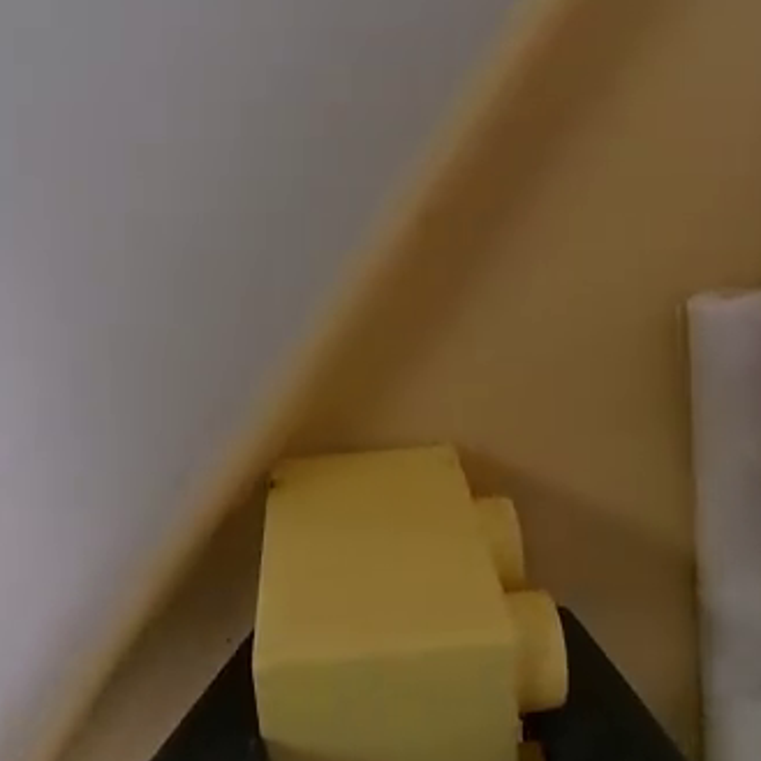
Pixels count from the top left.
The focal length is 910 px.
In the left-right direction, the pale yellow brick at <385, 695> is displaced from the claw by 0.2 centimetres left.
